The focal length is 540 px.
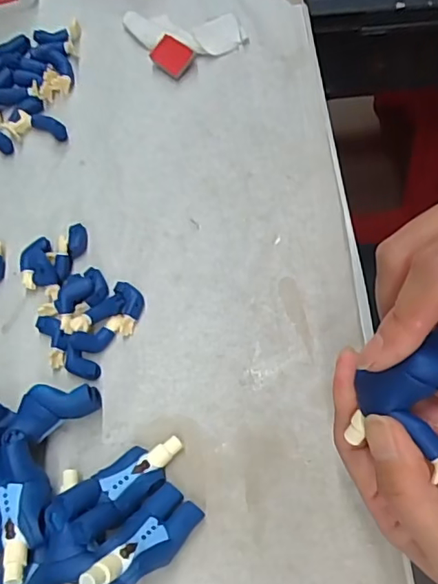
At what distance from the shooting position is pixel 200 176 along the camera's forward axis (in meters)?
0.311

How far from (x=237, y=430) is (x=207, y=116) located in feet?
0.601

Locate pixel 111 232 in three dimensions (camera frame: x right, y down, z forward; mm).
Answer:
(-56, -29, 304)

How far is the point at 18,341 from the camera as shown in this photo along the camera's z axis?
0.281 meters

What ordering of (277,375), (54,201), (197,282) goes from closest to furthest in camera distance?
(277,375), (197,282), (54,201)

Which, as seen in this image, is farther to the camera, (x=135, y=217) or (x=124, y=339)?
(x=135, y=217)

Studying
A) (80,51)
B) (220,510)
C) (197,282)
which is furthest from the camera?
(80,51)

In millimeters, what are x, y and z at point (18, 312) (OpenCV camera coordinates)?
(-102, 13, 289)

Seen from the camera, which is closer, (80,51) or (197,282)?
(197,282)

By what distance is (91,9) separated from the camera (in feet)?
1.245

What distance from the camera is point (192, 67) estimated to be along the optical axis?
1.136 feet

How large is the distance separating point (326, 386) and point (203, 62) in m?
0.213

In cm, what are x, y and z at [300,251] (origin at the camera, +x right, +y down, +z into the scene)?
(4.3, -1.9, 28.3)

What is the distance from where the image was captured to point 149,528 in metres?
0.215

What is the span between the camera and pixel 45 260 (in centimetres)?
28.4

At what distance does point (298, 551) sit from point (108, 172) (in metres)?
0.225

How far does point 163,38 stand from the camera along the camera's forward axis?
0.348 metres

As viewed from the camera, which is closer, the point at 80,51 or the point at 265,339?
the point at 265,339

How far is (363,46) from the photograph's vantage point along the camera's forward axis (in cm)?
56.4

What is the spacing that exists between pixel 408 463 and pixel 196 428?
11.0 centimetres

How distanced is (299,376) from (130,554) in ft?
0.355

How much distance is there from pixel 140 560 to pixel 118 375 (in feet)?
0.300

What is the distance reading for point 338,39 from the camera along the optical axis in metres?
0.554
